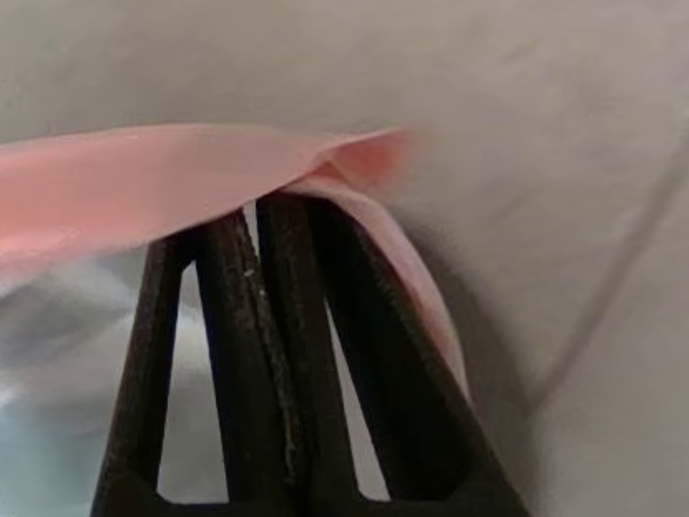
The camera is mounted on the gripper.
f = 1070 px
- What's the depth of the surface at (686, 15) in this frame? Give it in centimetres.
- approx. 32.3 centimetres
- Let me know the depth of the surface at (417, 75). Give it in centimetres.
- approx. 34.4 centimetres
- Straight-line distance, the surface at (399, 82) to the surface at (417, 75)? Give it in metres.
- approx. 0.006 metres
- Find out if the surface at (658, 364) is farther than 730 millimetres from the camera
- no
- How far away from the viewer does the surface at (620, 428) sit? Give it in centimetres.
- approx. 35.8 centimetres
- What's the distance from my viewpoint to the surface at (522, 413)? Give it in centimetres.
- approx. 36.5 centimetres
